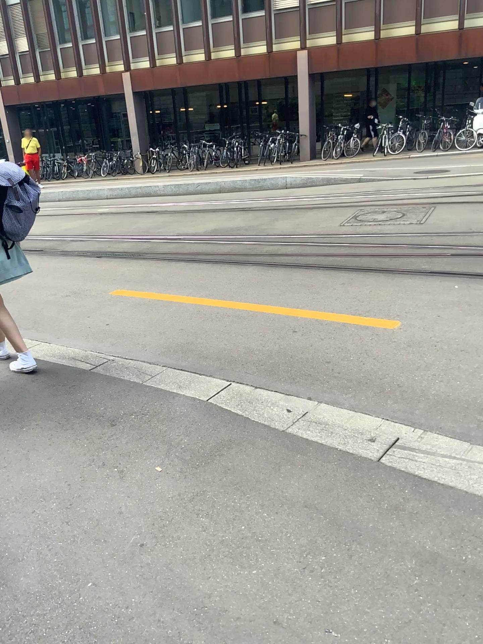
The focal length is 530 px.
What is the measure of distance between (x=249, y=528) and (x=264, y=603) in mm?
344

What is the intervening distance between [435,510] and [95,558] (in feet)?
4.17

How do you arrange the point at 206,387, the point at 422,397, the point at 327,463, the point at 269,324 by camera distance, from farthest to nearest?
1. the point at 269,324
2. the point at 206,387
3. the point at 422,397
4. the point at 327,463

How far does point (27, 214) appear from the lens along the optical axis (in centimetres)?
333

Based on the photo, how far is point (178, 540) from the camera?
1.96 meters

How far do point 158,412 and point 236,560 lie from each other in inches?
45.0

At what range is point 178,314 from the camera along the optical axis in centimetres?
466

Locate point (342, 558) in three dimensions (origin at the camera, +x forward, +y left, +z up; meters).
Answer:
(1.84, -0.35, -0.84)

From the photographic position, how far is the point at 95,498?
7.27 ft

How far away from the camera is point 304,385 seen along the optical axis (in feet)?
10.4

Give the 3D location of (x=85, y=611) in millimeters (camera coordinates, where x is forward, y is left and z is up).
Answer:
(1688, 489, -936)

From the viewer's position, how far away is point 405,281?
4969 millimetres

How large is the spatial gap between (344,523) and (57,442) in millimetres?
1447

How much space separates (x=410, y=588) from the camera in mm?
1700

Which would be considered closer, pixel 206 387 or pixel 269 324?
pixel 206 387

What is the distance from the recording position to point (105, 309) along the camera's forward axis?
4.98m

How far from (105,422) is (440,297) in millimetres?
2956

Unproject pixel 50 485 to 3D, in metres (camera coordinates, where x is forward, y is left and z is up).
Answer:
(2.32, 0.82, -0.74)

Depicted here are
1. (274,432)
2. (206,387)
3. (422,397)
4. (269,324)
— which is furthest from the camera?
(269,324)

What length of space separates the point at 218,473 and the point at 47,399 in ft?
4.26

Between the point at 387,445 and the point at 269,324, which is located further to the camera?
the point at 269,324

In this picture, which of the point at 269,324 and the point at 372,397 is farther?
the point at 269,324

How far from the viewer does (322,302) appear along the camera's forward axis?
15.3 feet
